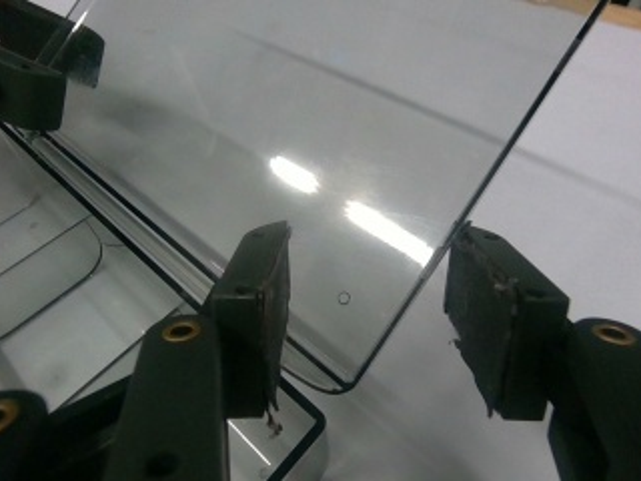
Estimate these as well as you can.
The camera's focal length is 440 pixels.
In this image, the depth of the box at [11, 291] is roughly 17 cm.
The distance from the box at [11, 291] to point [57, 317] is 3 cm.
Of point [581, 275] and point [31, 203], the camera is closer to point [581, 275].
Point [57, 317] is at a depth of 16 cm.
Depth comparison of point [483, 209] and point [11, 341]: the farther is point [483, 209].
